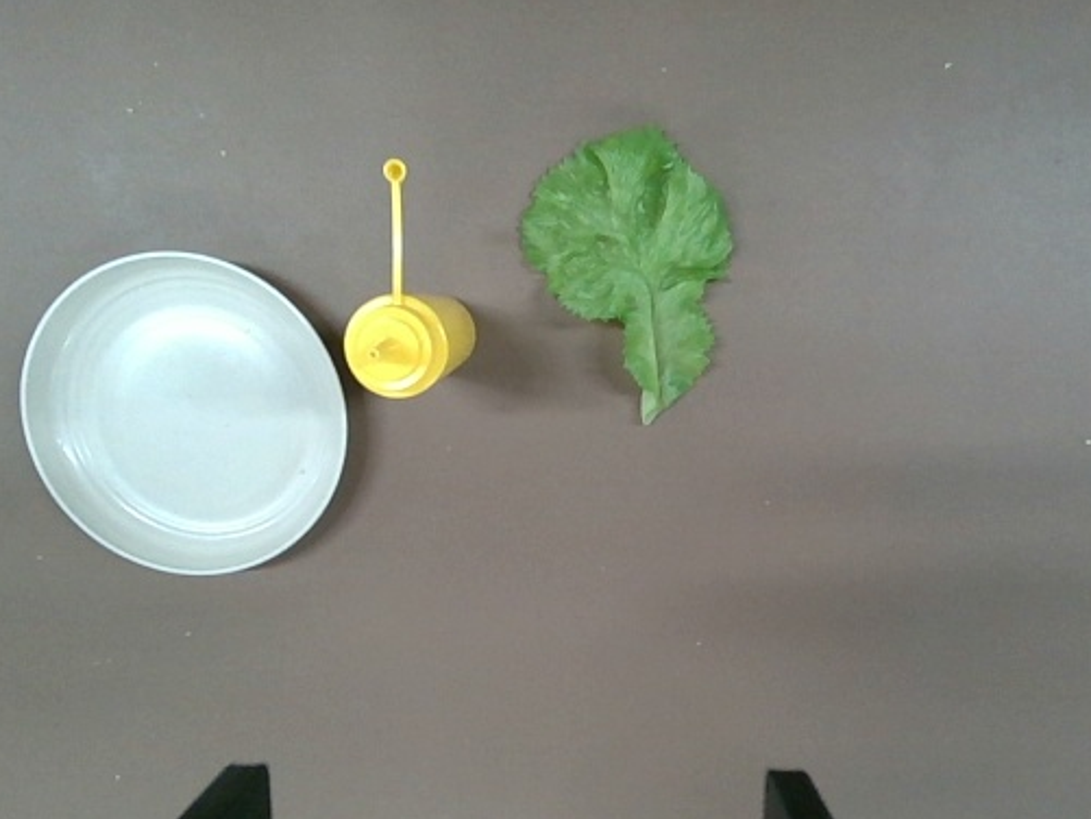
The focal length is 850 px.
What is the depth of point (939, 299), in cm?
52.0
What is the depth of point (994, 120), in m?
0.498
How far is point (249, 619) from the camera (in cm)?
56.3
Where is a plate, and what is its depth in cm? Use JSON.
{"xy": [179, 393], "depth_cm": 52.5}
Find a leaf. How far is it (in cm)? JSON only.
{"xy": [626, 229], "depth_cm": 49.8}
